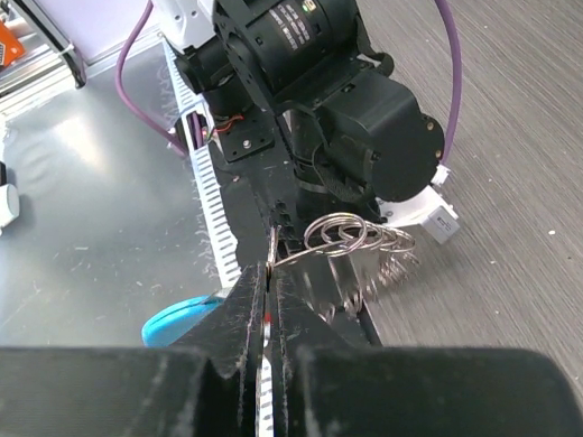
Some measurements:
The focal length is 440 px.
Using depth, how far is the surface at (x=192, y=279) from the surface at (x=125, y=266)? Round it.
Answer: 10 cm
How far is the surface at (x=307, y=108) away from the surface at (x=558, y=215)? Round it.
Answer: 30 cm
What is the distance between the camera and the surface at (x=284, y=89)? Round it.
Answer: 29 cm
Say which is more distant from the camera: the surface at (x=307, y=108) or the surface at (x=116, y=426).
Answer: the surface at (x=307, y=108)
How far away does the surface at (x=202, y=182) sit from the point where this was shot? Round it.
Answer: 58 cm
